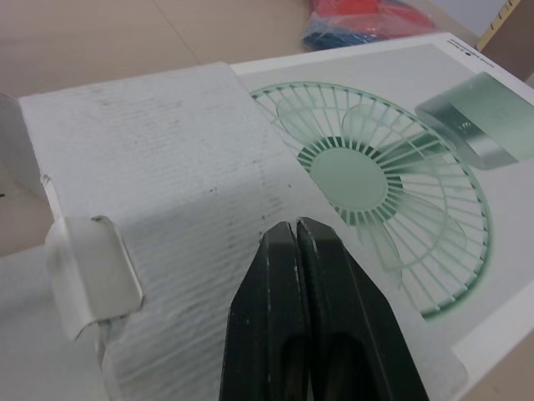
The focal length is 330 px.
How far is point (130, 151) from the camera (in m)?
0.114
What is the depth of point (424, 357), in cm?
8.7
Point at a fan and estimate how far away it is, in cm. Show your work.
Pixel: (394, 180)
Edge pixels: (316, 83), (477, 282)
Size in the image = sqrt((477 - 316)^2 + (282 - 83)^2) = 256 px
Real size ≈ 10.4 cm
Depth = focal length * real size / size in the image = 330 * 10.4 / 256 = 13.4 cm
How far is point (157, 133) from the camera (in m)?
0.121
